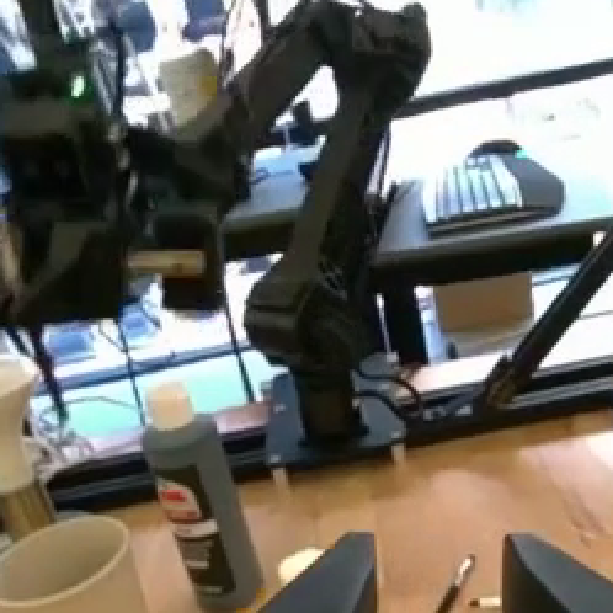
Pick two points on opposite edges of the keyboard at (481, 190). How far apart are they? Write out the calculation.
Real span ~ 20.6 cm
Opposite edges: (421, 200), (555, 179)
Span in pixels = sqrt((555 - 421)**2 + (200 - 179)**2) = 136 px
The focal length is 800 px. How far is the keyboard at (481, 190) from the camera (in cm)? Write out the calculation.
Distance = focal length * real span / span in pixels = 800 * 20.6 / 136 = 121.2 cm
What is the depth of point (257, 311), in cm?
65.7
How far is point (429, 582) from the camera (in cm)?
55.0
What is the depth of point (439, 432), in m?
0.72
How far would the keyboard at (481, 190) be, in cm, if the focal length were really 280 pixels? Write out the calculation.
Distance = focal length * real span / span in pixels = 280 * 20.6 / 136 = 42.4 cm
